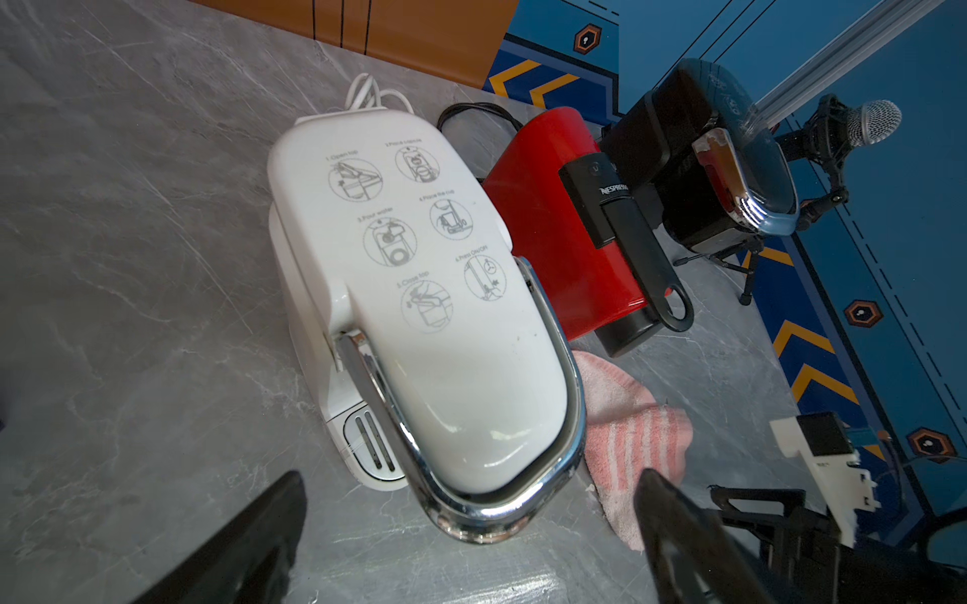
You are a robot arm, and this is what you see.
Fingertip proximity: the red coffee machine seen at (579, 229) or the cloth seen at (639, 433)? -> The red coffee machine
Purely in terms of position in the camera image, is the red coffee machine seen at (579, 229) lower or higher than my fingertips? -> Higher
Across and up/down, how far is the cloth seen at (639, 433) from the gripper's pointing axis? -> Right 196 mm, then down 225 mm
